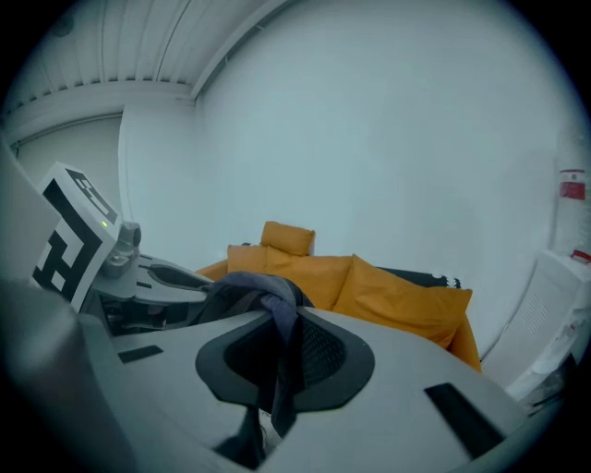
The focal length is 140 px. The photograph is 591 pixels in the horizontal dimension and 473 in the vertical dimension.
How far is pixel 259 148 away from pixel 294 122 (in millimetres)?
300

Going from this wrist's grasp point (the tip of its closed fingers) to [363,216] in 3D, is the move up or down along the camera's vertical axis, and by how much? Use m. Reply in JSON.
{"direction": "up", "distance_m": 0.146}

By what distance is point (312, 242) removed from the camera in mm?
770

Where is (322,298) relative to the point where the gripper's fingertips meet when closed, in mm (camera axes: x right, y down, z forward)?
(125, 217, 467)

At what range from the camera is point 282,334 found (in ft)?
0.298

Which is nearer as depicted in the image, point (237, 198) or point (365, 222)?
point (365, 222)

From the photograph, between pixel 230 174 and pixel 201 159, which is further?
pixel 201 159

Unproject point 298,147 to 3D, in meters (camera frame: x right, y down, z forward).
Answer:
(0.016, -0.492, 0.687)

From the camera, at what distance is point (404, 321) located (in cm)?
34.6

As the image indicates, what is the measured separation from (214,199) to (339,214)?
1.294 metres

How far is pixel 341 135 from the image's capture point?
1.801 feet

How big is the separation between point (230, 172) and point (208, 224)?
80.2 cm

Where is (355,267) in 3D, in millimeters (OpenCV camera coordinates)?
(225, 116, 499)

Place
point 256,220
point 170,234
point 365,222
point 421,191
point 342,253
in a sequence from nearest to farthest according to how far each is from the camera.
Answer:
point 421,191 → point 365,222 → point 342,253 → point 256,220 → point 170,234

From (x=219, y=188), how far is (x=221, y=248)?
66.1cm

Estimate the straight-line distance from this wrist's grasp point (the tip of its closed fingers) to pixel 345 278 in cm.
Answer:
48.3

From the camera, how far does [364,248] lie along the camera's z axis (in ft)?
2.041

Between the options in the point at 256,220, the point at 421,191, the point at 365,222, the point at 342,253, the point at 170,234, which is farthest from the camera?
the point at 170,234

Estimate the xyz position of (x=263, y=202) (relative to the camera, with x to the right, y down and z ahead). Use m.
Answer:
(-0.221, -0.235, 0.929)

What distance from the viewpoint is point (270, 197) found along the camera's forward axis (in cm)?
88.4

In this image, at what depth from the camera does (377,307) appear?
408 mm

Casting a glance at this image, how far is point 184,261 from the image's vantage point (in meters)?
1.394

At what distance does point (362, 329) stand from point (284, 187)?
82.2 centimetres

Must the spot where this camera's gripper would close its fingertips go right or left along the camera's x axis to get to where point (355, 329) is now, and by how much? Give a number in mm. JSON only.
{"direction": "right", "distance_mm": 40}

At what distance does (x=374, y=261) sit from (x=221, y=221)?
1382 mm

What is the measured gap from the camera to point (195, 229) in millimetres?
1464
